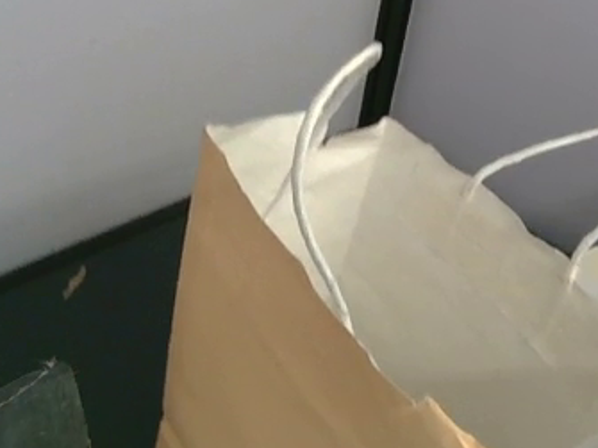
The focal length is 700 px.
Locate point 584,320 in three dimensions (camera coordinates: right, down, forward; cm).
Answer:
(13.0, 4.5, 30.9)

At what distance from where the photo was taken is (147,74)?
0.670m

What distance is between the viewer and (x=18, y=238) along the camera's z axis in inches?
26.38

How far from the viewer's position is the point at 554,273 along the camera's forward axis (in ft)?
1.059

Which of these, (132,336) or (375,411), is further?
(132,336)

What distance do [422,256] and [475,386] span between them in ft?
0.255

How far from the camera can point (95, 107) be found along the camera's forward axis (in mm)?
649

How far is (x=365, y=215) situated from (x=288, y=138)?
0.261 feet

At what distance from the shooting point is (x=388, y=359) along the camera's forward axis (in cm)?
44.3

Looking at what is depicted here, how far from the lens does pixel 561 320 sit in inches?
12.70

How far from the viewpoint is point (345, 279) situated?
1.516ft

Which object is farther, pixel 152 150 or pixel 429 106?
pixel 429 106

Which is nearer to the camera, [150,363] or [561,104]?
[150,363]

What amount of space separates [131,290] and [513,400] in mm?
393

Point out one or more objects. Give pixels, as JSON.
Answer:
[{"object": "bag", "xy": [398, 384]}]

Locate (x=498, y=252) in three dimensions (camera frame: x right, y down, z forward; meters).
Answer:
(0.103, 0.015, 0.352)

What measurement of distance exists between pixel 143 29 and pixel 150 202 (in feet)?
0.641

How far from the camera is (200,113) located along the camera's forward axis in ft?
2.443
